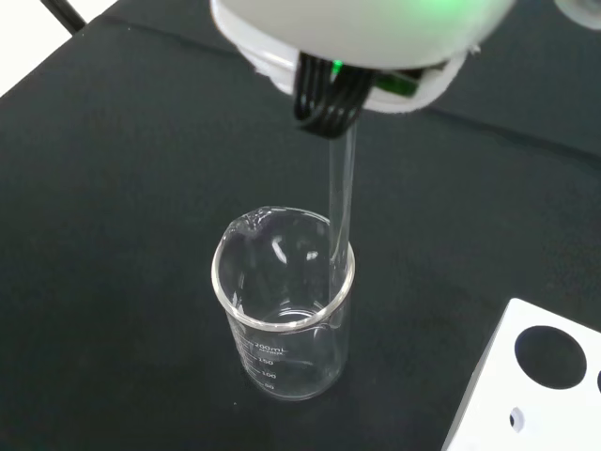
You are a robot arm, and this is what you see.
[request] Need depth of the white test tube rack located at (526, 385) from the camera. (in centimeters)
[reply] 24.4 cm
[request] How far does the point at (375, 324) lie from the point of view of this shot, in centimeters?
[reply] 35.6 cm
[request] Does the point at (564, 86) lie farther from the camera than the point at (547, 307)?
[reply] Yes
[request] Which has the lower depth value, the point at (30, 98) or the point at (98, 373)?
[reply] The point at (98, 373)
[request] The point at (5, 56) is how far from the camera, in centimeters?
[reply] 56.7 cm
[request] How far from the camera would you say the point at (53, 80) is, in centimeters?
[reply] 51.3 cm
